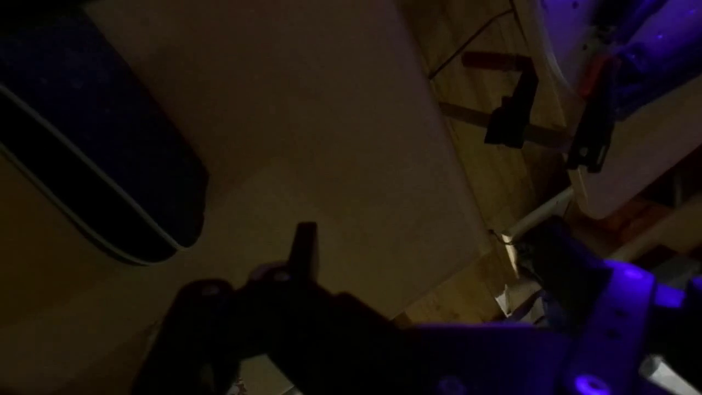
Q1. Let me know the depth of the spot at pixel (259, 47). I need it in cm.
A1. roughly 32.4 centimeters

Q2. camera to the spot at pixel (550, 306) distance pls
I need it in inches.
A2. roughly 49.6 inches

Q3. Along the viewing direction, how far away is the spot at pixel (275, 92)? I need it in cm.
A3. roughly 34.1 centimeters

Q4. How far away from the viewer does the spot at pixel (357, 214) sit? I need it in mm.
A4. roughly 414 millimeters

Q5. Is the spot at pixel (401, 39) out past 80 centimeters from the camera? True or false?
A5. false

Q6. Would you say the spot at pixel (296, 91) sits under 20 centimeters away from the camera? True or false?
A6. false

